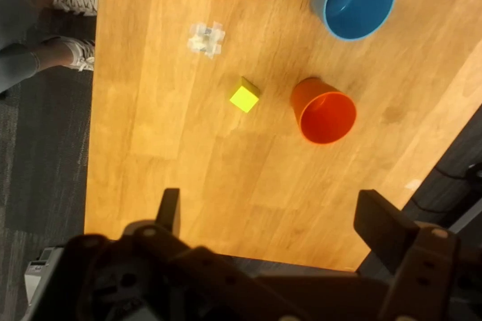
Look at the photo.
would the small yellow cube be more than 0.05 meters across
nope
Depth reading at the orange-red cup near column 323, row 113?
about 0.496 meters
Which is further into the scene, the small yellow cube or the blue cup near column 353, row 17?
the small yellow cube
